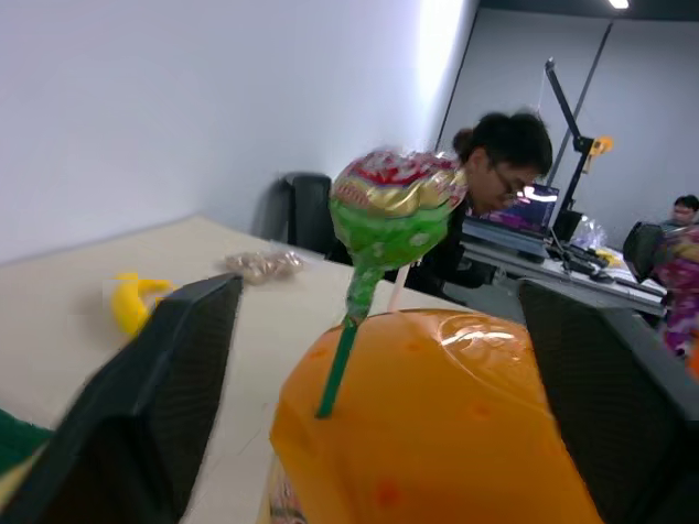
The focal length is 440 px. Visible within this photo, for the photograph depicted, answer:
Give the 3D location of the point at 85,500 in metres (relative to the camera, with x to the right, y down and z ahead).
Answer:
(-0.034, 0.031, 0.055)

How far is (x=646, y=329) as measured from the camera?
0.070 metres

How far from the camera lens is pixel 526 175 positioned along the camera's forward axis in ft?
3.460

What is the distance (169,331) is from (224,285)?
0.022 m

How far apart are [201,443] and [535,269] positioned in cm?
137.0

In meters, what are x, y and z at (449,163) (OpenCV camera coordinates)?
(0.032, -0.031, 0.139)

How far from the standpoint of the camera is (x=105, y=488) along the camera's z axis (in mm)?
58

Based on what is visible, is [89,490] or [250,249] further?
[250,249]

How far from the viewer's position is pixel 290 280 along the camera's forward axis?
0.693m

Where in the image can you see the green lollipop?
(391, 206)

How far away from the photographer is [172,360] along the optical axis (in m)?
0.065

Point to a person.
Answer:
[497,181]

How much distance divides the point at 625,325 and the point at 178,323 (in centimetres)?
7.3

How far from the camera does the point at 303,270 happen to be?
742 mm

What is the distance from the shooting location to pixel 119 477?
61 millimetres

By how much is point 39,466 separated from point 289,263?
2.221 feet

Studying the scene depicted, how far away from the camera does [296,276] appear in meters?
0.711
